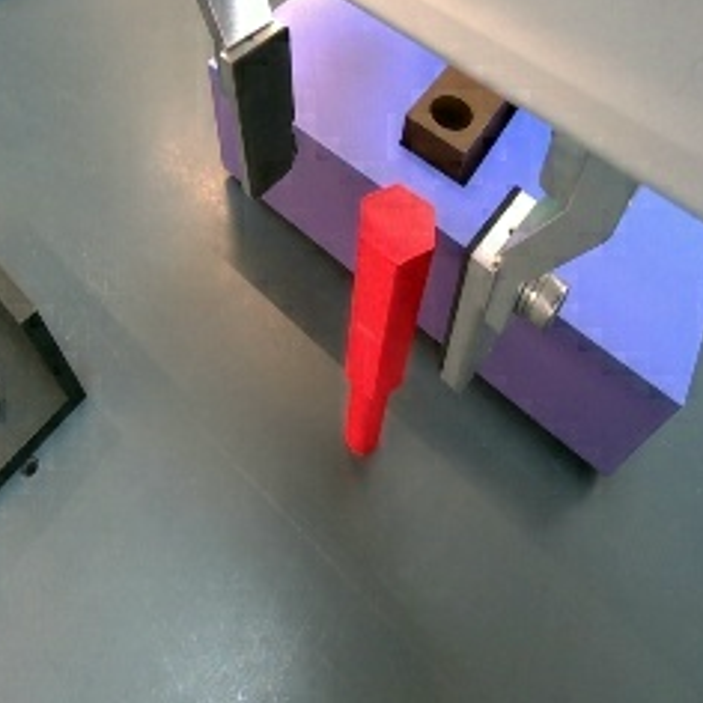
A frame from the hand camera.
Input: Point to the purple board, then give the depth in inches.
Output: (600, 329), 7 inches
